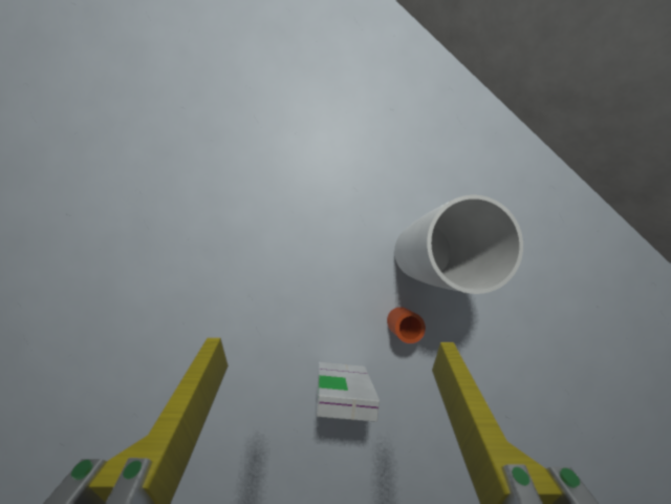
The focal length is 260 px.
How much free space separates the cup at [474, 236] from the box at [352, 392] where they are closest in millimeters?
117 millimeters
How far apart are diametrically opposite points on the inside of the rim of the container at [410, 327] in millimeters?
25 millimeters
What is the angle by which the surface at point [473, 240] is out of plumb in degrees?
3 deg
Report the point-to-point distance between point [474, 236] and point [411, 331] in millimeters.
127 millimeters
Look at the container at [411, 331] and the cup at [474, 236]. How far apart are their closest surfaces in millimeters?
35 millimeters
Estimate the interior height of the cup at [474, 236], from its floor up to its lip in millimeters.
107 millimeters
